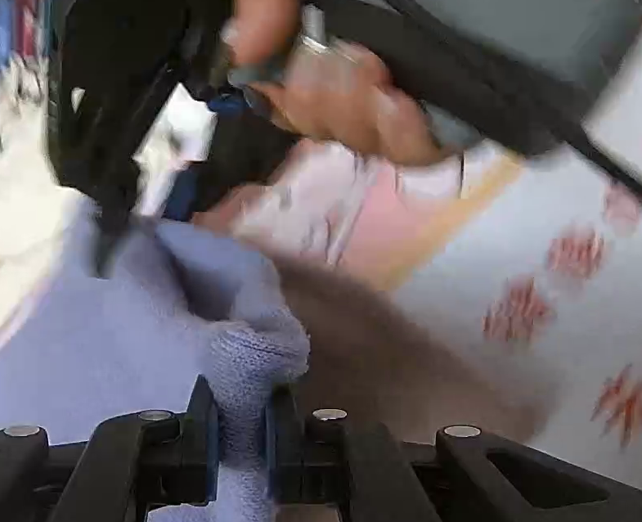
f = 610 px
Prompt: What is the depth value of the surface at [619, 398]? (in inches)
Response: That's 7.7 inches.

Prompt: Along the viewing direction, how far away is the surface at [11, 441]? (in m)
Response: Maybe 0.085 metres.

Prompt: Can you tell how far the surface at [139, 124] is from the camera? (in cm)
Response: That's 20.0 centimetres.

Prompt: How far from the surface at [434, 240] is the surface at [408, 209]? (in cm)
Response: Just about 3.1 centimetres.

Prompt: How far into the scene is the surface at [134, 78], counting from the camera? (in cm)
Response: I'd say 18.2 centimetres.

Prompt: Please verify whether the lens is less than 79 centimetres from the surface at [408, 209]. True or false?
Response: True.

